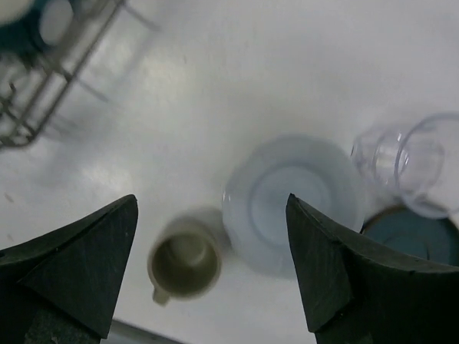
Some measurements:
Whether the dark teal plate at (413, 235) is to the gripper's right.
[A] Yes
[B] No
[A] Yes
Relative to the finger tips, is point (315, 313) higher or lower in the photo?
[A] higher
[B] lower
[B] lower
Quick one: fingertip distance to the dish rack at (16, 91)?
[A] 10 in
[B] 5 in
[A] 10 in
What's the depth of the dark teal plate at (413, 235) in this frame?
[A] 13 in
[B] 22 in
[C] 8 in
[A] 13 in
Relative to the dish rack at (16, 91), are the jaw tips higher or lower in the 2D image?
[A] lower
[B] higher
[A] lower
